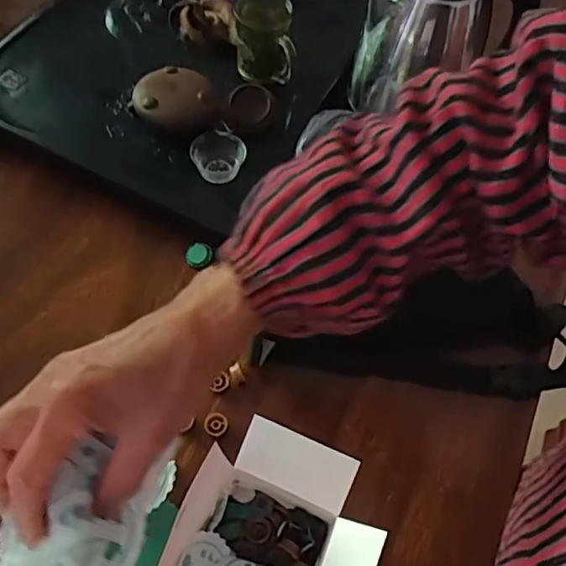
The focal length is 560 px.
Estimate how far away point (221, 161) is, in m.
0.608
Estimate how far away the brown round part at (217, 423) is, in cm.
53.6
